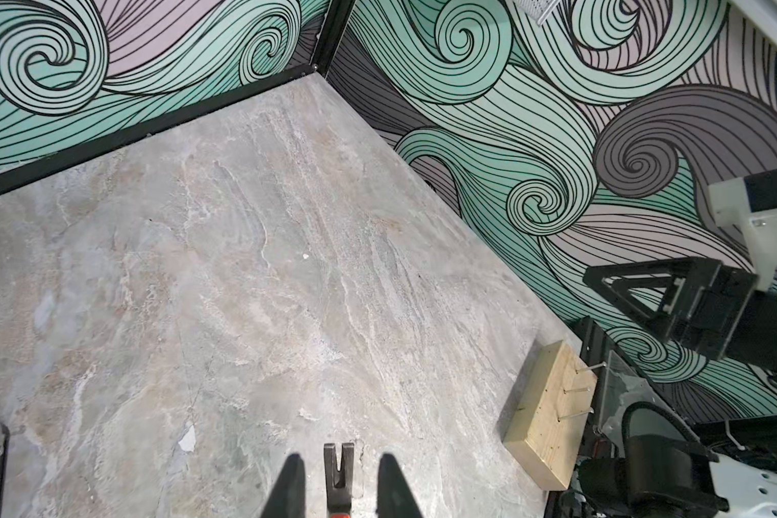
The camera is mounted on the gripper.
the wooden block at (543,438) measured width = 0.099 m
